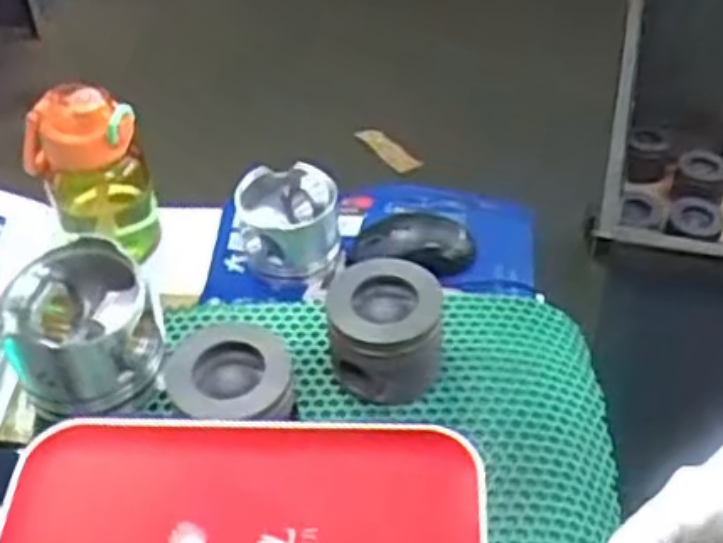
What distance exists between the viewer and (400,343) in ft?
2.34

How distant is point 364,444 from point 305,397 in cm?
51.4

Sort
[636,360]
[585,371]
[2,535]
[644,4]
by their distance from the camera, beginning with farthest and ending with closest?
[644,4] > [636,360] > [585,371] > [2,535]

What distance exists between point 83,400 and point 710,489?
459 mm

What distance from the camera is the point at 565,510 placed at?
0.70m

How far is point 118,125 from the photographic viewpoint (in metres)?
0.81

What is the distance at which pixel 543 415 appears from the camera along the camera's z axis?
0.76 metres

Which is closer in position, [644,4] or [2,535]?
[2,535]

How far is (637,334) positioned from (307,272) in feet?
1.39

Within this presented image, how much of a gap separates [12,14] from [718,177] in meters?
1.74

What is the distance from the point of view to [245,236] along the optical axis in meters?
0.87

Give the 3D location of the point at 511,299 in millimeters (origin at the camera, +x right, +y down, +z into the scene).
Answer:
(135, 25, 854)

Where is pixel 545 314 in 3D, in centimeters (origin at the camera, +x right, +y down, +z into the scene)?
(16.6, 3.9, 85.3)

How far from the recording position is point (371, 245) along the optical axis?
0.89 meters

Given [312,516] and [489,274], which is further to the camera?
[489,274]

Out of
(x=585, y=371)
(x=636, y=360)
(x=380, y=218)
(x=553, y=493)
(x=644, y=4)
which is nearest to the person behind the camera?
(x=553, y=493)

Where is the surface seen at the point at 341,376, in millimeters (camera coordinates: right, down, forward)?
(-16, 86, 774)

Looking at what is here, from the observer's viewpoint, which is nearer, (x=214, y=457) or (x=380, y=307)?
(x=214, y=457)

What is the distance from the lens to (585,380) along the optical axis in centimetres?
81.1

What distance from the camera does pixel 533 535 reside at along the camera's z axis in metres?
0.68

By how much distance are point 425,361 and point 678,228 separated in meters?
1.11

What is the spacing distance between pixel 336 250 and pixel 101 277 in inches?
9.00

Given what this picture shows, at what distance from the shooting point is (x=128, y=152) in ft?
2.80
